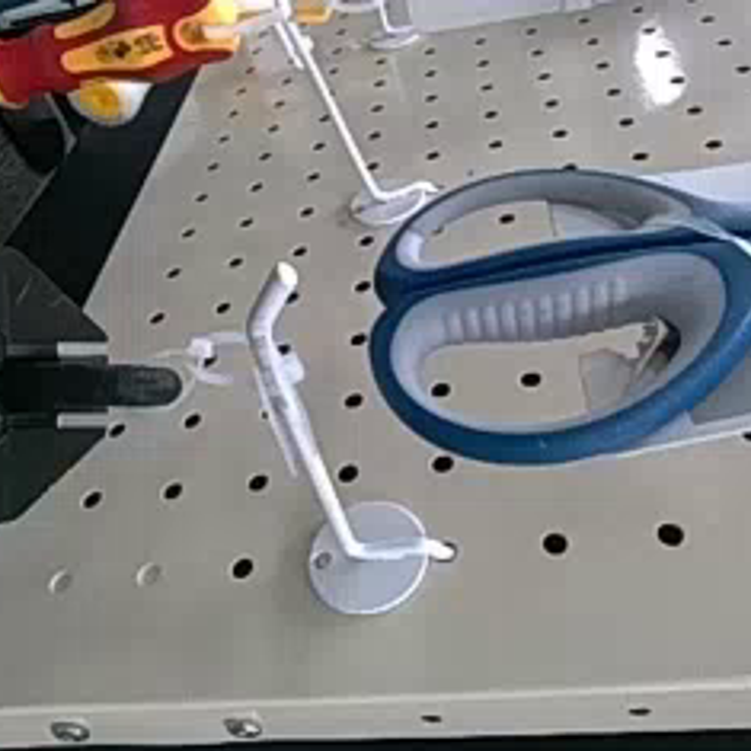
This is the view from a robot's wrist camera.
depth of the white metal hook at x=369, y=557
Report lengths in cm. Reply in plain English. Measured from the camera, the white metal hook at x=369, y=557 is 18.5 centimetres away.
